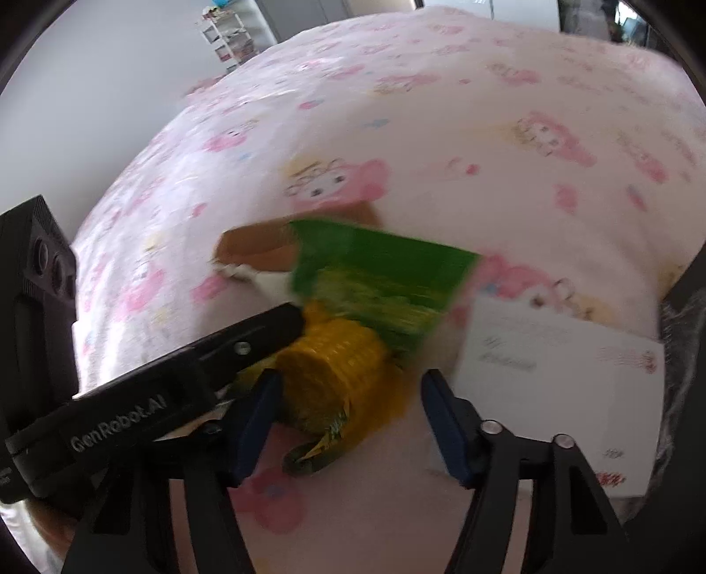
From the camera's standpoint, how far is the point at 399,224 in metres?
0.164

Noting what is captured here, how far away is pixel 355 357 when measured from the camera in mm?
103

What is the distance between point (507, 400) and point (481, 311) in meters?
0.046

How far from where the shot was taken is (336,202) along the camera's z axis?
0.186m

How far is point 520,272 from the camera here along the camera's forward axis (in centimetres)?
12.8

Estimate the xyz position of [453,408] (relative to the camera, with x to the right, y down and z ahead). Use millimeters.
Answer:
(35, 36, 83)

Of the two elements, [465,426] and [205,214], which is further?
[205,214]

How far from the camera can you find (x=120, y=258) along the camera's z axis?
0.244 meters

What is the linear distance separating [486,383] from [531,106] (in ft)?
0.961

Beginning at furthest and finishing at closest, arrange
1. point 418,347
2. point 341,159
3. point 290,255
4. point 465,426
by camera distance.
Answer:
point 341,159 → point 290,255 → point 418,347 → point 465,426

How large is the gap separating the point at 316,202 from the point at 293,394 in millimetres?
141

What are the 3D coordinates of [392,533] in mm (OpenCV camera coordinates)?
(20, 105, 90)

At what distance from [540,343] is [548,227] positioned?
0.260ft

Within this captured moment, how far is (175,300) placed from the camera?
183 mm

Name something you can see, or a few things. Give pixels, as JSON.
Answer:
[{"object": "white rack", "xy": [229, 39]}]

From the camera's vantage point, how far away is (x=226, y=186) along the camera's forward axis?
228 millimetres

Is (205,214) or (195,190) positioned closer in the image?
(205,214)

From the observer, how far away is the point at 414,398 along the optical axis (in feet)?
0.386
